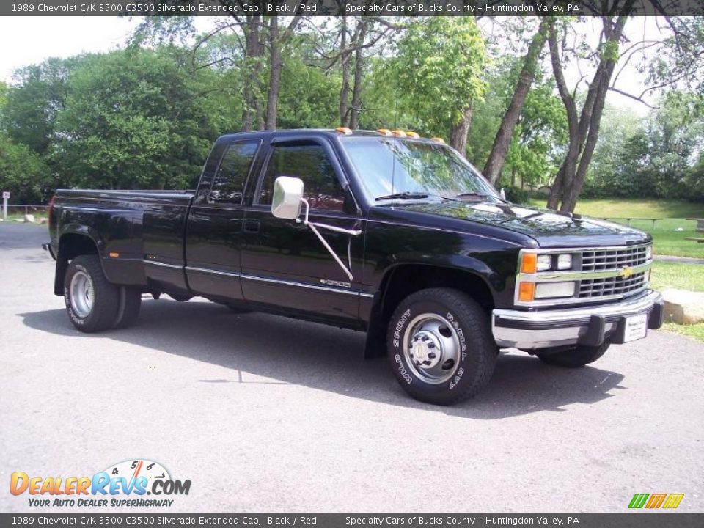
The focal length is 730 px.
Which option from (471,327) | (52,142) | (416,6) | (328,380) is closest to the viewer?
(471,327)

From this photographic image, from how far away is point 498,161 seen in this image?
15664 millimetres

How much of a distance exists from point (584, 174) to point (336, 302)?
630 inches

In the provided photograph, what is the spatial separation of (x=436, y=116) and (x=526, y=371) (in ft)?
27.7

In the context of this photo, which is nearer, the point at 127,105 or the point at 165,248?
the point at 165,248

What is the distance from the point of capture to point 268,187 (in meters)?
6.38

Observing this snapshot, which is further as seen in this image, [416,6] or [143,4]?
[143,4]

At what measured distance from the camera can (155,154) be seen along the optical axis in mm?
41594

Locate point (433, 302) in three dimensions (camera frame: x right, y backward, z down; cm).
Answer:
(58, -524, 28)

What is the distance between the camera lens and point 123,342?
7.33 m

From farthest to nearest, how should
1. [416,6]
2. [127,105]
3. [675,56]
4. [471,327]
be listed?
[127,105] → [675,56] → [416,6] → [471,327]

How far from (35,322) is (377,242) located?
16.0 ft

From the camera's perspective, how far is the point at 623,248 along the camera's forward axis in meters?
5.43

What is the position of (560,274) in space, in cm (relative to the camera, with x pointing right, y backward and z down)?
(141, -491, 7)

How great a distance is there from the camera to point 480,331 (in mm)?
5059

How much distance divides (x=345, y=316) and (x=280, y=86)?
2073cm

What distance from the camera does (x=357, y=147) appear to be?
238 inches

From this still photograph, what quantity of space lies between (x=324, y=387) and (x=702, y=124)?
210 feet

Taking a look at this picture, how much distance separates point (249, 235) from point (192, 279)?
0.89m

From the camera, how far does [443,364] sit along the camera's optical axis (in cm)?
526

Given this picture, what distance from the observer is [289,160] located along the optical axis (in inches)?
249

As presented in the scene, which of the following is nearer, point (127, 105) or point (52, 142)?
point (127, 105)

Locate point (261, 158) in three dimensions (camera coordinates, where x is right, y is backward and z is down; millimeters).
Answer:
(-812, -6512, -950)
